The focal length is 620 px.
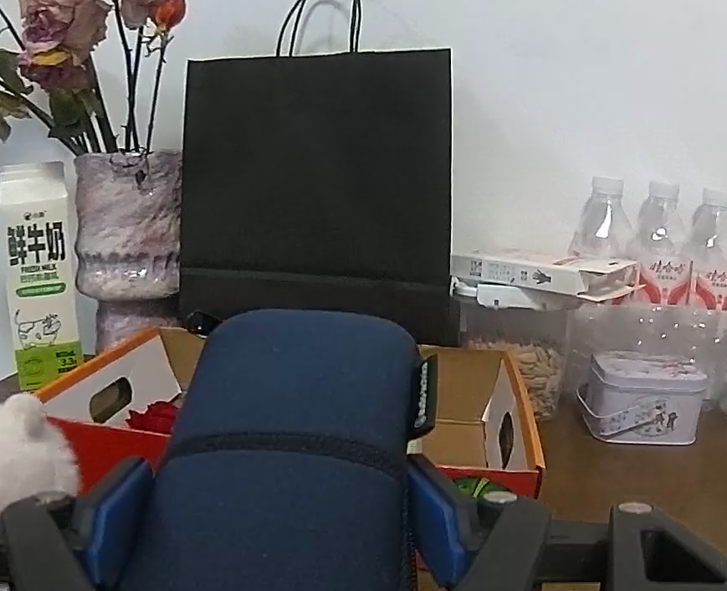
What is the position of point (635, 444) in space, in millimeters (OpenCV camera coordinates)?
(246, 128, 506)

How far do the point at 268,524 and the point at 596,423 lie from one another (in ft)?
1.548

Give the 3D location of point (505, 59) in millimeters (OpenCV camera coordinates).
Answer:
(152, -242, 599)

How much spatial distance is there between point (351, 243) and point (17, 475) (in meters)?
0.402

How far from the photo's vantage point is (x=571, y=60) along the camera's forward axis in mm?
586

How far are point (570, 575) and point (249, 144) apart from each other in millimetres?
514

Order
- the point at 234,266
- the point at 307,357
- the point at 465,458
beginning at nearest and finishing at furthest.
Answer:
1. the point at 307,357
2. the point at 465,458
3. the point at 234,266

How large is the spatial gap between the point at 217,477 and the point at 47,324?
53.4 cm

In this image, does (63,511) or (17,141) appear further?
(17,141)

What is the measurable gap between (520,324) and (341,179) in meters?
0.203

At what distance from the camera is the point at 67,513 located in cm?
9.0

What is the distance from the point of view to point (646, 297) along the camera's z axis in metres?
0.569

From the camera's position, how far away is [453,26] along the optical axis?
601 millimetres

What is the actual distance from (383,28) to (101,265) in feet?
1.245

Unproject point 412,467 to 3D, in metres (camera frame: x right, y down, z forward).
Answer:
(0.011, 0.037, 0.133)

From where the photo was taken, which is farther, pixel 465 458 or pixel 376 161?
pixel 376 161

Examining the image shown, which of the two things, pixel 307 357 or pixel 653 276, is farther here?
pixel 653 276

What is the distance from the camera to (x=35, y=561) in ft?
0.221

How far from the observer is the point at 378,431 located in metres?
0.137

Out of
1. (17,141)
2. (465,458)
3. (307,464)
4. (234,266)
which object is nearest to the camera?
(307,464)

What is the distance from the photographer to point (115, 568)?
95mm

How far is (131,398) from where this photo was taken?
496mm

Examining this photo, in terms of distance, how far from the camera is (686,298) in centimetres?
56.2
